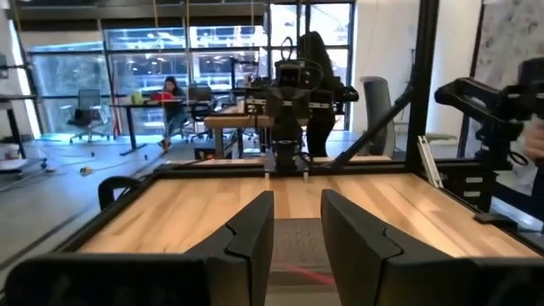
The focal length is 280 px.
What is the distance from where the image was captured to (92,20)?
432.1cm

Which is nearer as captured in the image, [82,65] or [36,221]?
[36,221]

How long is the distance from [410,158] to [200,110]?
3736 mm

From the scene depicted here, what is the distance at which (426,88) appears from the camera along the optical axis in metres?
0.713

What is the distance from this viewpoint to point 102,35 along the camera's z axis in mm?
4366

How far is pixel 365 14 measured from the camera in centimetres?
391.6

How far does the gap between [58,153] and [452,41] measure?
5739 millimetres

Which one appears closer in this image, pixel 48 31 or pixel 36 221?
pixel 36 221

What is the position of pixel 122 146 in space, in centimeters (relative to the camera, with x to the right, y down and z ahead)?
(-246.9, -15.5, 447.6)

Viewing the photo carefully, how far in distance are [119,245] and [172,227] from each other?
90 millimetres

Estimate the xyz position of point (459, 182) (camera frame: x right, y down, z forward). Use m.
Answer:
(0.531, 0.075, 0.782)

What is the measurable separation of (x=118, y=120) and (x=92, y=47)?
1.215 m

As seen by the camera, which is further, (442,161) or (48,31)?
(48,31)

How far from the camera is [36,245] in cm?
196.3

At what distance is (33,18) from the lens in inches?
168.54

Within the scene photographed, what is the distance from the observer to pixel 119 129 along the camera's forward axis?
4.617 m

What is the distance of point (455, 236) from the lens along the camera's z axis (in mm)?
466

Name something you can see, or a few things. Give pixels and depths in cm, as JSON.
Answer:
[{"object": "person", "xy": [172, 92], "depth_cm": 420.5}]
